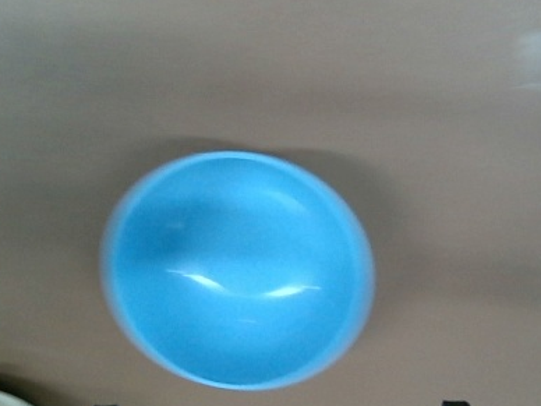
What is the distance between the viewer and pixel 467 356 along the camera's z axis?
1.121ft

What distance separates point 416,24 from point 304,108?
0.075 meters

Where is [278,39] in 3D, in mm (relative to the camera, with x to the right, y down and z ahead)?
(4, -89, 296)

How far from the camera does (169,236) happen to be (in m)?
0.312

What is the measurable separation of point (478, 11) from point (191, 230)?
0.655 ft

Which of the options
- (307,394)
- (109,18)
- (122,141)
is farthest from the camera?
(307,394)

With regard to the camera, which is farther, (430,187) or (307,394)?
(307,394)

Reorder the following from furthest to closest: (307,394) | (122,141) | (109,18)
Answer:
(307,394) → (122,141) → (109,18)

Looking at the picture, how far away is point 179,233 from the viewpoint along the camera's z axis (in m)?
0.315

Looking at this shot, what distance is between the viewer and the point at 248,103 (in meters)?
0.308

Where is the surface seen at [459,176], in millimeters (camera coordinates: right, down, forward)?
(110, -15, 307)

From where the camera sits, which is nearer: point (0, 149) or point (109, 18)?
point (109, 18)

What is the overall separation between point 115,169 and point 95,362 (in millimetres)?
136

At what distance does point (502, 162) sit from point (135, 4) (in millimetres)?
222

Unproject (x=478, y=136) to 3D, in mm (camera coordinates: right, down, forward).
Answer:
(119, -38, 299)

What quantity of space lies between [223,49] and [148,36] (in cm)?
4.2

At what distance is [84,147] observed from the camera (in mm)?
327

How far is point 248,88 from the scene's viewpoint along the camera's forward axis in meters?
0.306

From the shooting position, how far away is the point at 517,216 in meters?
0.310

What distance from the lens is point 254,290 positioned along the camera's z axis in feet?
1.085

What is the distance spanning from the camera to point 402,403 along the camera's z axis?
0.358 m

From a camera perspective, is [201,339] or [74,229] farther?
[74,229]

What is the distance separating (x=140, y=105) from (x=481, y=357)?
0.869 ft
